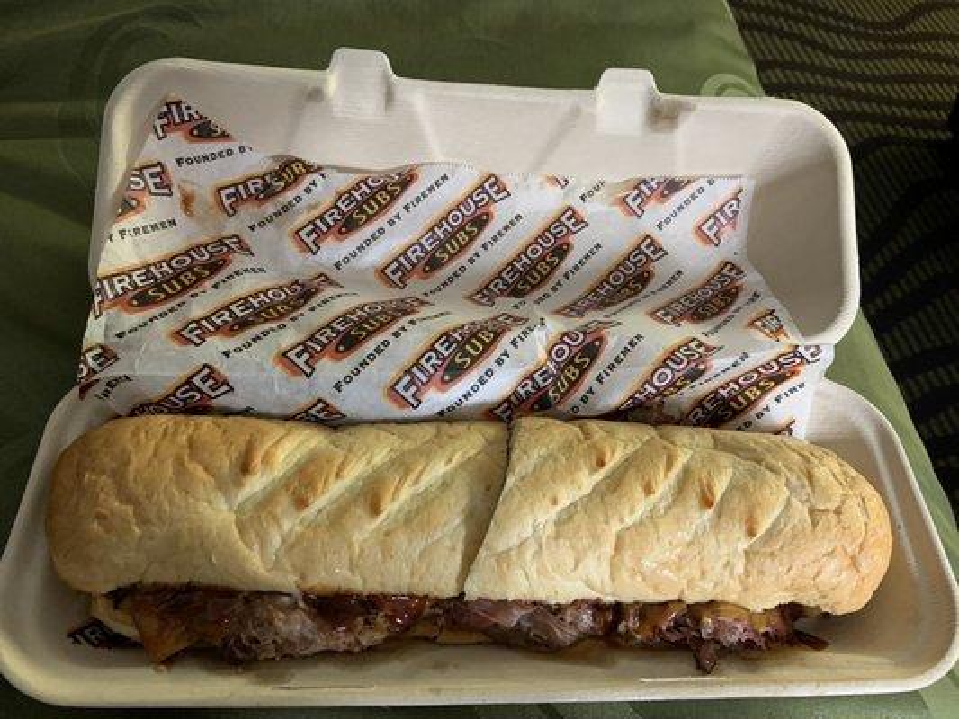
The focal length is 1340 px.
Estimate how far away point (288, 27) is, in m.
0.643
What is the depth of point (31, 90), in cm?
60.8
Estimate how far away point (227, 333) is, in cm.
47.8
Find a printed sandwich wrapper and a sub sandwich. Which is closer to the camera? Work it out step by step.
Printed sandwich wrapper: pixel (430, 293), depth ≈ 52.2 cm
Sub sandwich: pixel (457, 538), depth ≈ 44.9 cm
Comparison: 44.9 < 52.2
Closer to the camera: sub sandwich
